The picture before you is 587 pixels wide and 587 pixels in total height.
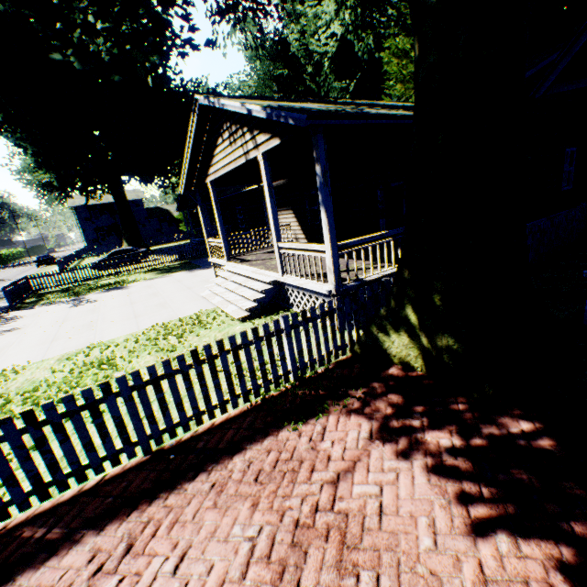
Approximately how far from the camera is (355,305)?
5.76m

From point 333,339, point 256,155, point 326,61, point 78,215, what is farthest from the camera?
point 78,215

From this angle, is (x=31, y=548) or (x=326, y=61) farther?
(x=326, y=61)

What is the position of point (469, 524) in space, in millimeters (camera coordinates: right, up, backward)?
(1634, -2146, -2730)

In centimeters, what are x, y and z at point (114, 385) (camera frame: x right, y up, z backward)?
(-380, -195, -622)

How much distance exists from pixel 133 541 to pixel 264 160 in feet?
25.9

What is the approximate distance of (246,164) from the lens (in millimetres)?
9258

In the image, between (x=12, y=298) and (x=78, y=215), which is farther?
(x=78, y=215)

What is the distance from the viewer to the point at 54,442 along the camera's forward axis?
187 inches

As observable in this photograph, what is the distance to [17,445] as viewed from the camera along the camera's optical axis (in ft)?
11.0

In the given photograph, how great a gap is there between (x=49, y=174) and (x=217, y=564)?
147 feet

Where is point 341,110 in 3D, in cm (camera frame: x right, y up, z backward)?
(105, 398, -638)

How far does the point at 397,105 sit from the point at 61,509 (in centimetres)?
1325

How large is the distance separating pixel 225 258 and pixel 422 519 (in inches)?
463

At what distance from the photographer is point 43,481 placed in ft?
11.7

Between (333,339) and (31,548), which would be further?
(333,339)

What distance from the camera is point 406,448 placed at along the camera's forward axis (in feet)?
11.9

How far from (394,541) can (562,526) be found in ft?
4.83

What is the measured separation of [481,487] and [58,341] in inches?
456

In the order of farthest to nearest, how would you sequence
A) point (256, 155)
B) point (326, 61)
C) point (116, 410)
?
point (326, 61) > point (256, 155) > point (116, 410)

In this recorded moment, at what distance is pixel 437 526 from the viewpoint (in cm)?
276

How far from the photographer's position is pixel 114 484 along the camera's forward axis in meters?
3.77

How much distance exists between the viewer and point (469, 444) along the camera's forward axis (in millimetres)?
3547
